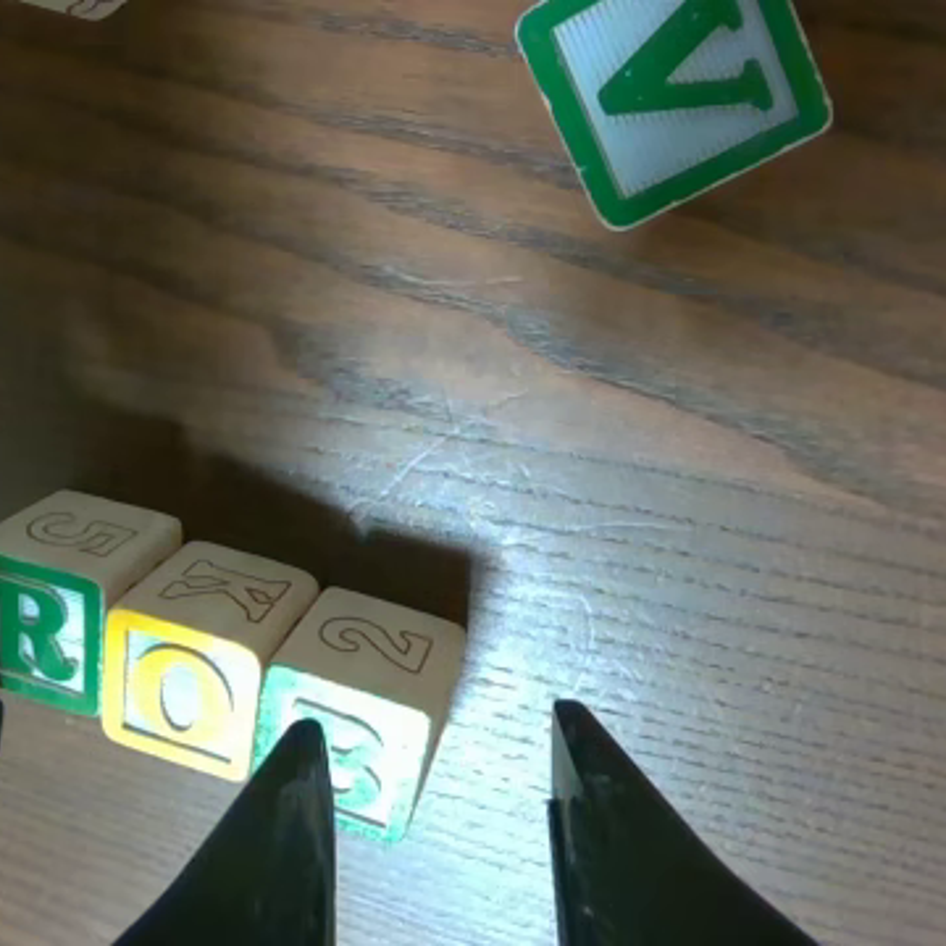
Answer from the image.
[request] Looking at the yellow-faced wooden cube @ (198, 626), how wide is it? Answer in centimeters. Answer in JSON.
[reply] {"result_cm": 2.9}
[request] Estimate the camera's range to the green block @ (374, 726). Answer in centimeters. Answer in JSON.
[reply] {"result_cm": 14.4}
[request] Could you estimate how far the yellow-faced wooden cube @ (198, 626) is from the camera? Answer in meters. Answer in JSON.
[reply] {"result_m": 0.149}
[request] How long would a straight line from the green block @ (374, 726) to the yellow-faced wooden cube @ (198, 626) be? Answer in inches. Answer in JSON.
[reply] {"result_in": 1.4}
